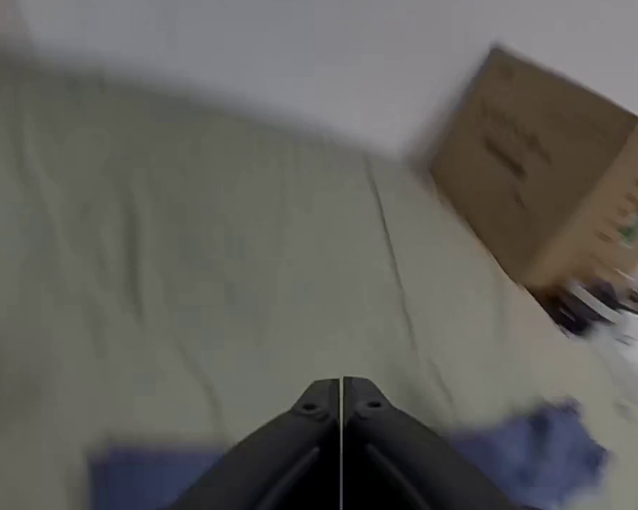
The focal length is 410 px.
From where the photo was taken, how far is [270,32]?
96.8 centimetres

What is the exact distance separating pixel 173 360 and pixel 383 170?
837 millimetres

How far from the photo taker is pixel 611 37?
3.735ft

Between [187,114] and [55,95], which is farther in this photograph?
[187,114]

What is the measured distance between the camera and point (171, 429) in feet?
1.051

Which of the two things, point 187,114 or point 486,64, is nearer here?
point 187,114

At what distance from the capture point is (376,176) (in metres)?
1.007

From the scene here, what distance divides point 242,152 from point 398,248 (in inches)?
14.20

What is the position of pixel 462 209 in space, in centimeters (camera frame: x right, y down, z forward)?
(42.1, -12.8, 113.0)

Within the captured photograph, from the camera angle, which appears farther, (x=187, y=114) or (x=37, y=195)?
(x=187, y=114)

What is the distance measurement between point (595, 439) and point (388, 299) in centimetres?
46.0

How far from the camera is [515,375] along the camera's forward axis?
603 millimetres

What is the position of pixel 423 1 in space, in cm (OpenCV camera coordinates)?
(29.7, -72.3, 98.1)

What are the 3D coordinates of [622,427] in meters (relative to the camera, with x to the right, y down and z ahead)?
(0.600, 0.367, 0.621)

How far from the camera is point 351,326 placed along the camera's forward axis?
525mm

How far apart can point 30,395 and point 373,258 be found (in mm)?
544

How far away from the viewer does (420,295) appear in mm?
657

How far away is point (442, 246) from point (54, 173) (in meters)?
0.744

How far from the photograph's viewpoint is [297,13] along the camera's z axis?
37.31 inches

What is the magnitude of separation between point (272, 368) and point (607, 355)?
2.757 ft

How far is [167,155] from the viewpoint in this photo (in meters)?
0.657

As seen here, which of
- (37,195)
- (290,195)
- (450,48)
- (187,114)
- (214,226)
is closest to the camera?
(37,195)

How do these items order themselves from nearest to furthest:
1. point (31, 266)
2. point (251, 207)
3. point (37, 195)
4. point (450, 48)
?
point (31, 266) → point (37, 195) → point (251, 207) → point (450, 48)
